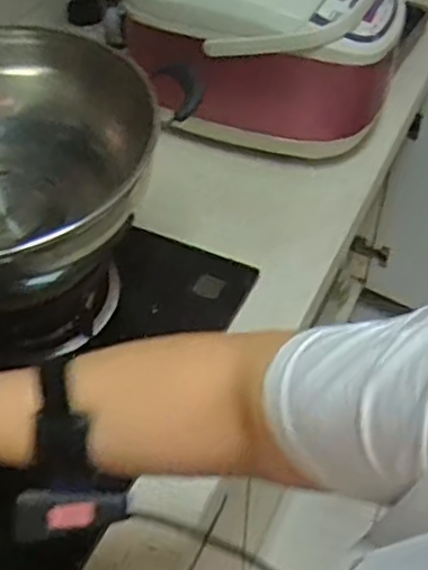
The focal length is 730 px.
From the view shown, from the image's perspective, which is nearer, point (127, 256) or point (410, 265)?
point (127, 256)

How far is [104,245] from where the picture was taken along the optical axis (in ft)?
2.265

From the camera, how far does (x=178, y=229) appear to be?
0.930 m

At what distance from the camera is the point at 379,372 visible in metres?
0.338

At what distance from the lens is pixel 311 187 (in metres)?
1.058

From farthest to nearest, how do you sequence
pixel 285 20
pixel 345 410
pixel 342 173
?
1. pixel 342 173
2. pixel 285 20
3. pixel 345 410

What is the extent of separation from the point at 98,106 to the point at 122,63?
59 millimetres

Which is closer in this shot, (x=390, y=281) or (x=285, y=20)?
(x=285, y=20)

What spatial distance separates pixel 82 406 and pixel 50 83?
449 mm

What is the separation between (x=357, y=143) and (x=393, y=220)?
2.314 feet

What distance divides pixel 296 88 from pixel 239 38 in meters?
0.100

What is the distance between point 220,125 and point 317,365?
0.703 m

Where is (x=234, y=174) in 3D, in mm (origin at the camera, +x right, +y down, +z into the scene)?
(30, -161, 1056)

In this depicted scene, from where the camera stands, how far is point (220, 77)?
3.133 feet

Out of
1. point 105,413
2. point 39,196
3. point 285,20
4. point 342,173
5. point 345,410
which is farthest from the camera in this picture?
point 342,173

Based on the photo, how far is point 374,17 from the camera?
3.066ft

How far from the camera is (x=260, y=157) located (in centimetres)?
105.1

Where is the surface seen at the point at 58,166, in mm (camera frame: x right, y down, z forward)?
(-177, -134, 816)

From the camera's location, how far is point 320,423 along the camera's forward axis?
369 mm

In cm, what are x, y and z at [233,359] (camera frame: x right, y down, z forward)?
(1.1, 4.3, 43.3)

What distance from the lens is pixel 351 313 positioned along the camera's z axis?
1.946 metres

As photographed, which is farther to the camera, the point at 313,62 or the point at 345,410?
the point at 313,62

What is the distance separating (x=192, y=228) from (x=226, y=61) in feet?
0.735
